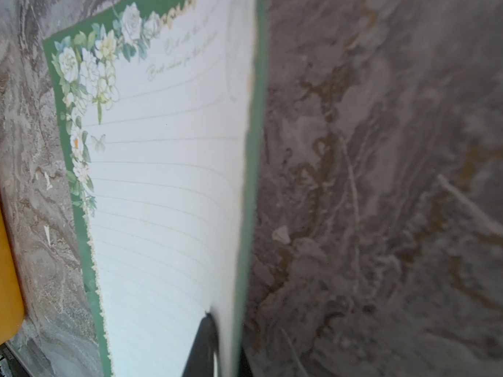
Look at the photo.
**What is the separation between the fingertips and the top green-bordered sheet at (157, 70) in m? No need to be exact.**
The top green-bordered sheet lies roughly 0.10 m from the fingertips.

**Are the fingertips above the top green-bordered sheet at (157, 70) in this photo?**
No.

